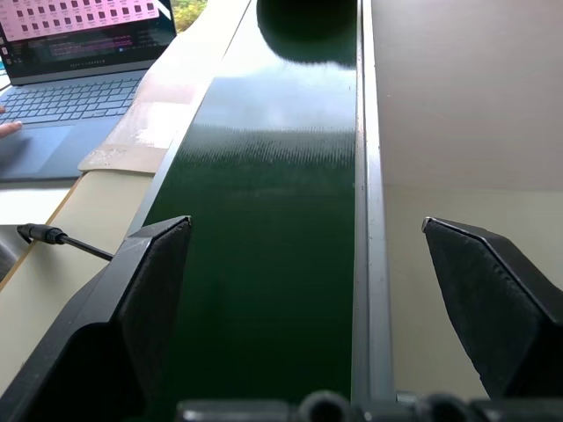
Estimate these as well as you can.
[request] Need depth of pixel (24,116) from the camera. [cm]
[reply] About 44.3 centimetres
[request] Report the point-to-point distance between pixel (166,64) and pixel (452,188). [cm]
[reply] About 24.7 centimetres
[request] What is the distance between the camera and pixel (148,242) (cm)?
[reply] About 7.6 centimetres
